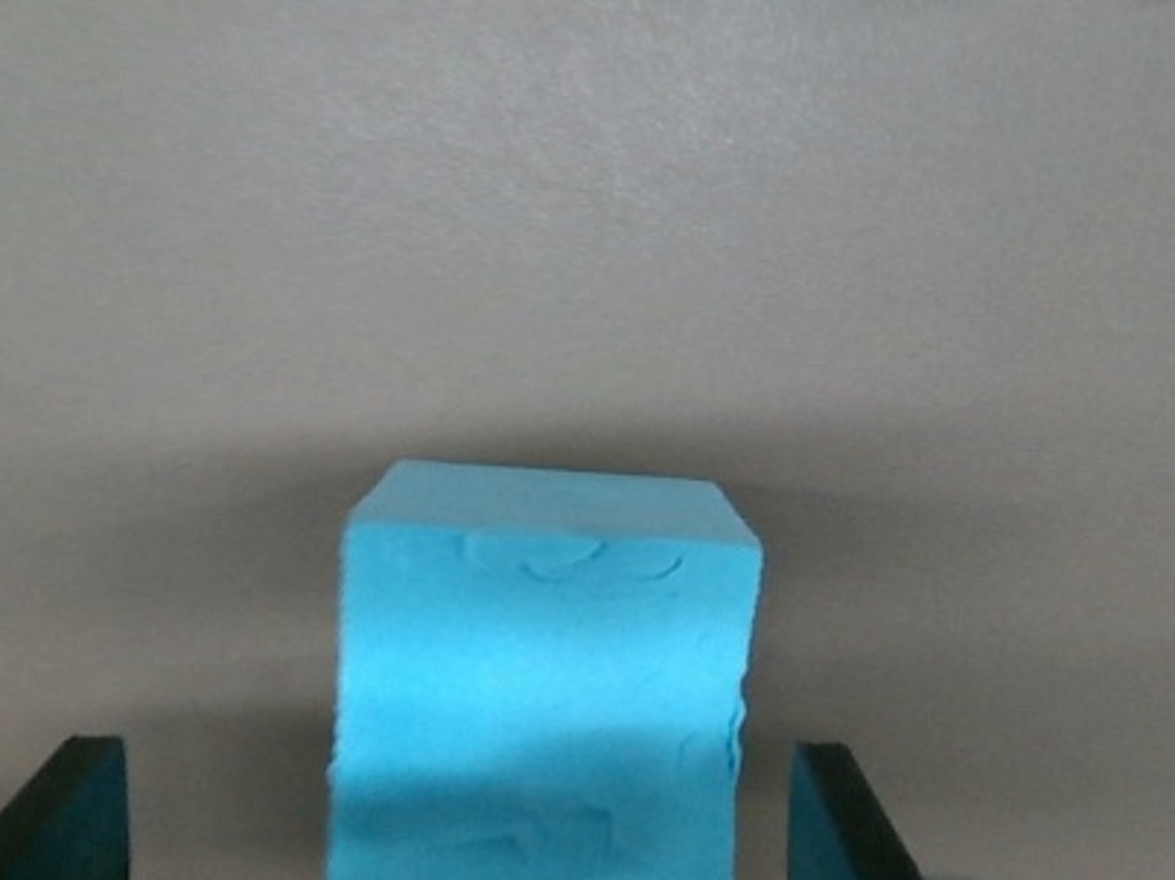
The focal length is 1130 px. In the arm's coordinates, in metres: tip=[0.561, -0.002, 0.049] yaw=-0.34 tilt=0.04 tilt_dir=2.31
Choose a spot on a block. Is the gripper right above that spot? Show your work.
Block: pixel (546, 622)
Spot straight below the gripper: (463, 767)
Gap right in the image ≈ 0.013 m
Gap up in the image ≈ 0.021 m
Image right, in the arm's axes = (cos(yaw), sin(yaw)) = (cos(-0.34), sin(-0.34)) = (0.943, -0.333)
Image up, in the arm's axes = (-sin(yaw), cos(yaw)) = (0.333, 0.943)
Move = gap right * image right + gap up * image up = 0.013 * (0.943, -0.333) + 0.021 * (0.333, 0.943) = (0.019, 0.015) m
New position = tip + move = (0.561, -0.002) + (0.019, 0.015) = (0.580, 0.013) m
Distance to move = sqrt(0.019^2 + 0.015^2) = 0.024 m
Lined up (within 0.02 m)? 0.024 >= 0.02, so no
